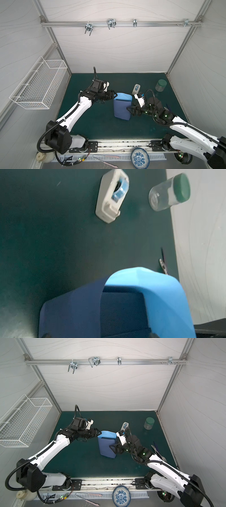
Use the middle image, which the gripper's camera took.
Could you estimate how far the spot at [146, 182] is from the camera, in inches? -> Depth: 21 in.
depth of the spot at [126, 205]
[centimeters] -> I'd estimate 45 cm.
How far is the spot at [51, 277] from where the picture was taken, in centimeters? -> That's 26 cm.
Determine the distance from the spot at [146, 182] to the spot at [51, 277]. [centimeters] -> Approximately 47 cm.
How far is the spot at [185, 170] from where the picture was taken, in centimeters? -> Looks like 66 cm.
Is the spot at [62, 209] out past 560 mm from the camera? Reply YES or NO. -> NO
